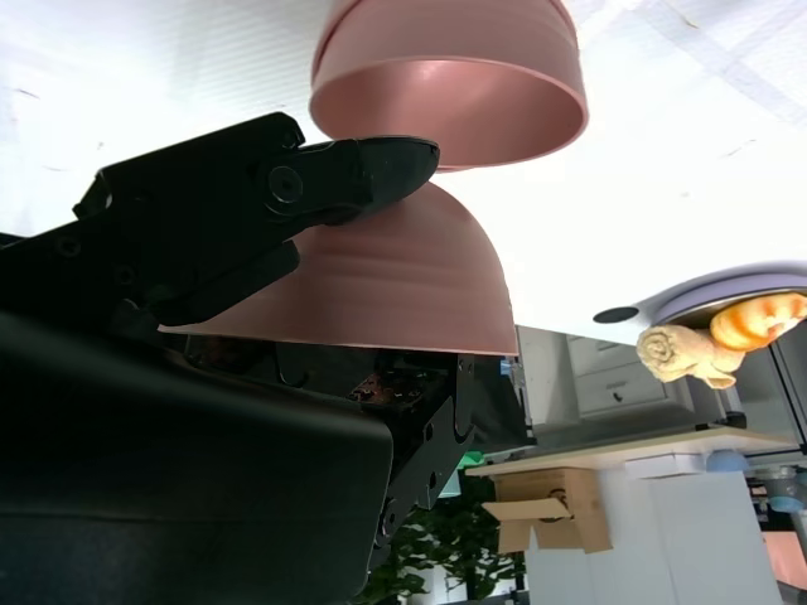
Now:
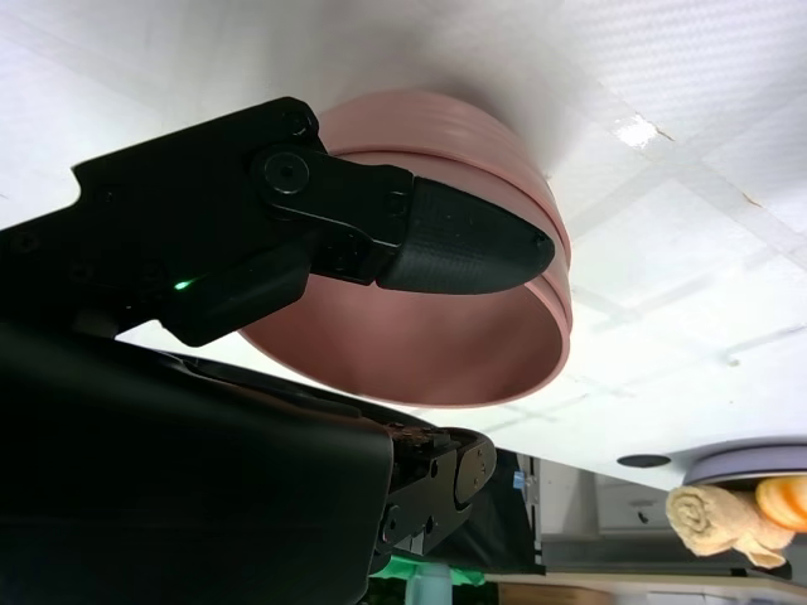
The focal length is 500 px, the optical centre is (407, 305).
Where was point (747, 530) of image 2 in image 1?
[704, 355]
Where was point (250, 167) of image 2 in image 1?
on the gripper
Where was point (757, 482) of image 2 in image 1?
[711, 316]
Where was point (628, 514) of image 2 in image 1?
[604, 397]
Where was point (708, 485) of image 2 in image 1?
[670, 324]
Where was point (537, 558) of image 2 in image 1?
[529, 432]
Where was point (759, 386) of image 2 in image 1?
[708, 218]
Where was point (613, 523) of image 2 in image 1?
[592, 407]
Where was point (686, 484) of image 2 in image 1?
[653, 326]
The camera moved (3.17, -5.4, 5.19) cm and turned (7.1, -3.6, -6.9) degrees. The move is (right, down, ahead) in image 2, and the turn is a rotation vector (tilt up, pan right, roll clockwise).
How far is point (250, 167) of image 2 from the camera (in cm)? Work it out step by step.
Match in image 1: it moves with the camera, so can't triangulate
Depth by eye: about 8.2 cm
